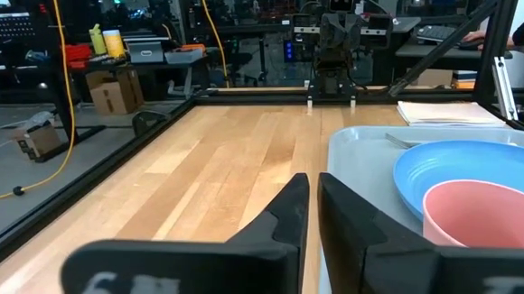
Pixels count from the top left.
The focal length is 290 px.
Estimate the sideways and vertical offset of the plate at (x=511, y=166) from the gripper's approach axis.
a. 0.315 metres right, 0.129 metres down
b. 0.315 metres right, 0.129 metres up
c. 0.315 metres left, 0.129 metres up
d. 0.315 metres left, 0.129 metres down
a.
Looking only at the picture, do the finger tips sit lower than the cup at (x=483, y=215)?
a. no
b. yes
a.
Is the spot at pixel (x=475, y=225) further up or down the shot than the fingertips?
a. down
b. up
a.
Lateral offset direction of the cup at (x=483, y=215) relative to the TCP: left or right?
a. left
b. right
b.
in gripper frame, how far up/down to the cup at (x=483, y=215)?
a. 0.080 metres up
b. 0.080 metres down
b.
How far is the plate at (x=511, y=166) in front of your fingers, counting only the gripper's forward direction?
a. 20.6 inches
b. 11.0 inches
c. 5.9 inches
b.
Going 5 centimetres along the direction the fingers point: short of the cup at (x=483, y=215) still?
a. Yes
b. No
a.
